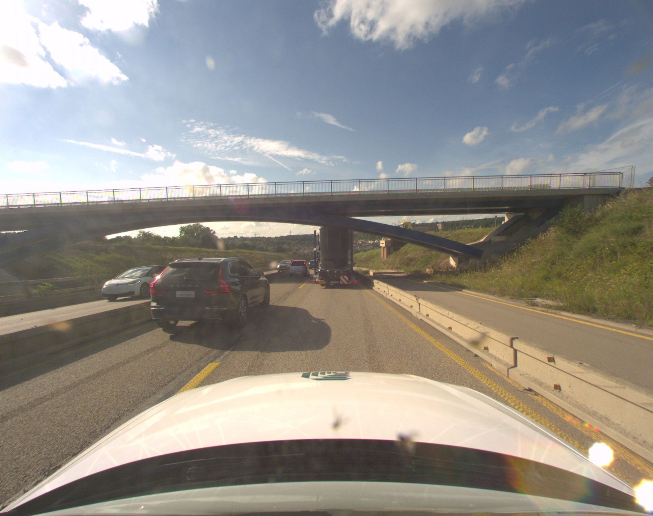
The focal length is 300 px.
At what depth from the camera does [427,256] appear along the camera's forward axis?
42.3m

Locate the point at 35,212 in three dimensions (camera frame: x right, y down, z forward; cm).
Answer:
(-2642, -409, 2637)

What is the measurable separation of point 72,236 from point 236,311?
130 feet

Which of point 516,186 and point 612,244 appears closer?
point 612,244

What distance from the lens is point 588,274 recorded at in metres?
11.2

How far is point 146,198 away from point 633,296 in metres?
31.1

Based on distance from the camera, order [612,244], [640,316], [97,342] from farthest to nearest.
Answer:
[612,244]
[640,316]
[97,342]

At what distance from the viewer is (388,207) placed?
28.5 metres

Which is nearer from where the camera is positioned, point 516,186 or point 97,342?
point 97,342

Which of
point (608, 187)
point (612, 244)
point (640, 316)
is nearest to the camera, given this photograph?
point (640, 316)

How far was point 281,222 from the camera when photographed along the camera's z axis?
33.8 m

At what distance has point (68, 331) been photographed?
5282 millimetres

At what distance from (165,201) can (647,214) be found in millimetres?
31011

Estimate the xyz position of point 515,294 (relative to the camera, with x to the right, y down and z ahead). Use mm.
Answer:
(7220, 1383, 11419)

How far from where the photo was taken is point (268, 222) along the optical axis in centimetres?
3581

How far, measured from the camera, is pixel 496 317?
7559 millimetres

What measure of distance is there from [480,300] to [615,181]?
25639mm

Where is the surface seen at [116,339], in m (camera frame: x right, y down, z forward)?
(-3.81, 1.46, 5.28)

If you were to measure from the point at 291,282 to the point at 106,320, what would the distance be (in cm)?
1543

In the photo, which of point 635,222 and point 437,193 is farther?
point 437,193

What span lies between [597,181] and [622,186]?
205 centimetres

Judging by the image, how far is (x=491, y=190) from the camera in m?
28.9

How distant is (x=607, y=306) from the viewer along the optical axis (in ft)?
24.5
